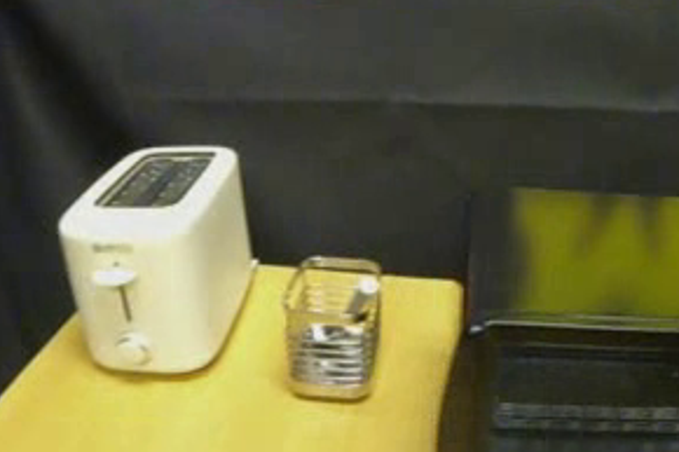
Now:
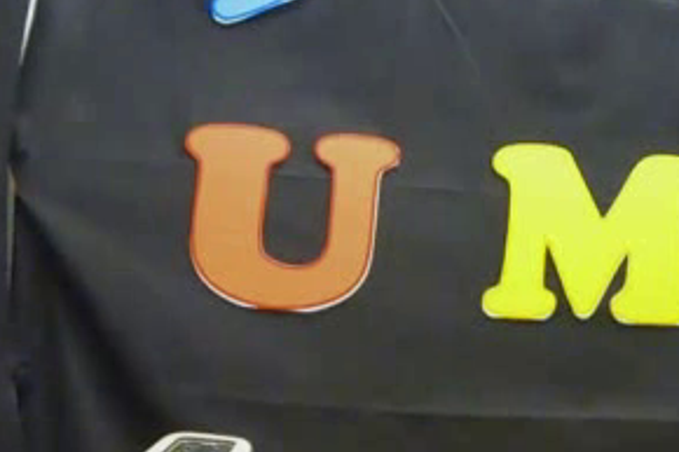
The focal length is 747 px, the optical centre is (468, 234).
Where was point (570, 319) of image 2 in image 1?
out of view
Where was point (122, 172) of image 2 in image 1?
out of view
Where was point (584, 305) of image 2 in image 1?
out of view
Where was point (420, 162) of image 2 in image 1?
out of view
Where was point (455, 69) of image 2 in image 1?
out of view
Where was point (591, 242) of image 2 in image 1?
out of view
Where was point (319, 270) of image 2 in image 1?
out of view
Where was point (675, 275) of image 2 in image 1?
out of view
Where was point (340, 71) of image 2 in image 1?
out of view
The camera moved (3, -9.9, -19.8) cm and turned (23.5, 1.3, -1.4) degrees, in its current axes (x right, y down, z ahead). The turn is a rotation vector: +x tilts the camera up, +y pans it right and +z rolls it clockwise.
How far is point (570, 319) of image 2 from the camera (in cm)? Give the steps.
In image 1: out of view, so can't triangulate
Depth ≈ 102.7 cm
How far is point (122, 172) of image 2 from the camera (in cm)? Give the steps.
In image 1: out of view, so can't triangulate
Depth ≈ 95.2 cm
